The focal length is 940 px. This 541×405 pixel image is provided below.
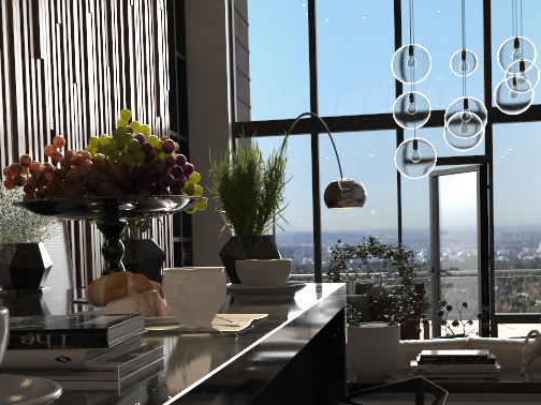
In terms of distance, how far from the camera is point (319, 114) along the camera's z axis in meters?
9.89

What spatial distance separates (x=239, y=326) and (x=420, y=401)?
0.80m

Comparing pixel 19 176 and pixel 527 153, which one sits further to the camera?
pixel 527 153

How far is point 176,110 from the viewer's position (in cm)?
934

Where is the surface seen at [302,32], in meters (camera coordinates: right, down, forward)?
(0.31, -1.73, 9.95)

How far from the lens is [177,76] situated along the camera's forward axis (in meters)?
9.81

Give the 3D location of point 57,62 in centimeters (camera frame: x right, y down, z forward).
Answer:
(-129, -84, 571)

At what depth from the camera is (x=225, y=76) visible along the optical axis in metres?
9.77

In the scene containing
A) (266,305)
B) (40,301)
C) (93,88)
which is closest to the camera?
(266,305)

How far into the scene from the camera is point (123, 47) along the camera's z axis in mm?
7095

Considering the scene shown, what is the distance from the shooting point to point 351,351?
377cm

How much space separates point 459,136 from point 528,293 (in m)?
4.36

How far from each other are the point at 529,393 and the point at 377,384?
562mm

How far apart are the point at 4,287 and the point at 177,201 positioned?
0.68 metres

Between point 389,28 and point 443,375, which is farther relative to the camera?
point 389,28

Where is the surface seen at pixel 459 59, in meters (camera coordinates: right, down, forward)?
(1.18, -0.89, 6.14)

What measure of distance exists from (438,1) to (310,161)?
6.59 ft

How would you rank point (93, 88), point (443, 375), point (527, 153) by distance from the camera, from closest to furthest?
point (443, 375), point (93, 88), point (527, 153)

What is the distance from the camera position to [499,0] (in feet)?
31.7

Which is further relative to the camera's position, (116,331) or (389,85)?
(389,85)

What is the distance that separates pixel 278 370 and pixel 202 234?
871cm

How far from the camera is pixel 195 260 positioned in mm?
9747

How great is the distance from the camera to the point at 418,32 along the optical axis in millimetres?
9779
